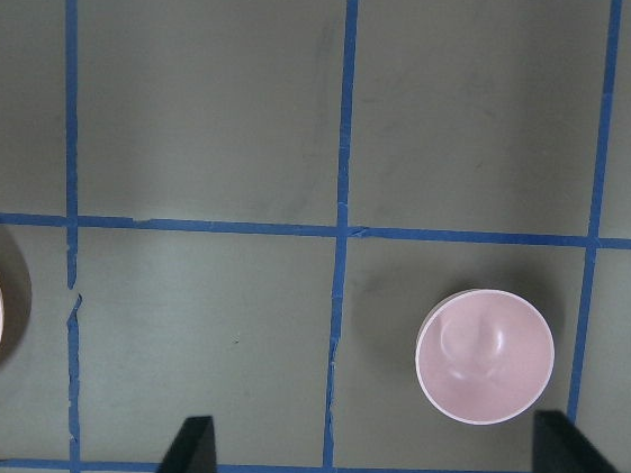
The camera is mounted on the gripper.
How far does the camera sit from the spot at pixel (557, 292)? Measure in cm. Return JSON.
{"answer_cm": 49.1}
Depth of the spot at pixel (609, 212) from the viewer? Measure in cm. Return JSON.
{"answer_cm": 48.0}
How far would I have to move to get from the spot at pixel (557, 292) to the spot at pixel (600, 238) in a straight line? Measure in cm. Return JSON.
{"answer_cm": 6.4}
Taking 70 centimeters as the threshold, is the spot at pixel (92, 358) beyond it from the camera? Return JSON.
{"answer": false}
